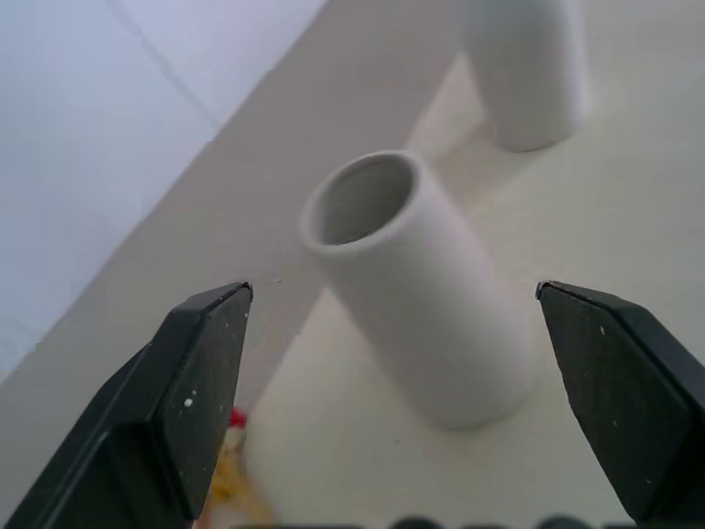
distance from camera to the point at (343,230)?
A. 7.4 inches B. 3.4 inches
A.
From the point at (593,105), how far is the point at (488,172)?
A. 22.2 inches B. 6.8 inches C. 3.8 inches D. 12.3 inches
C.
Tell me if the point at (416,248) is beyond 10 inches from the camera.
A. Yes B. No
B.
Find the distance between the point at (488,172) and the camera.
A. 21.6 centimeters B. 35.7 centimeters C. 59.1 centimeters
B.
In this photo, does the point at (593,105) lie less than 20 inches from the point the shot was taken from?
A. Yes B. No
A.
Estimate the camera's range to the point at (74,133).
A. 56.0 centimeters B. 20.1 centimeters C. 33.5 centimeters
A.
